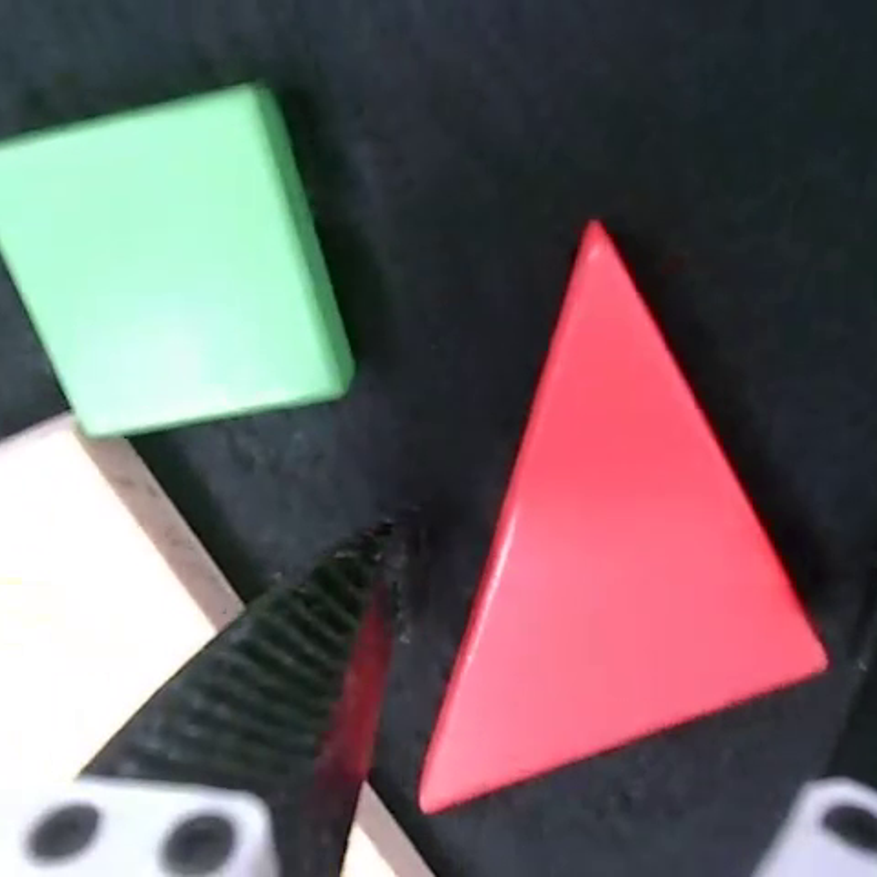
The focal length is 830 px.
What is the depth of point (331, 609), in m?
0.10
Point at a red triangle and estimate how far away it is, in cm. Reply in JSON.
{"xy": [638, 611], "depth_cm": 11.6}
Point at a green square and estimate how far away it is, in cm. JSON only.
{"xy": [154, 232], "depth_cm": 9.5}
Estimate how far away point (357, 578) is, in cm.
10.8
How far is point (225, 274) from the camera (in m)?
0.10
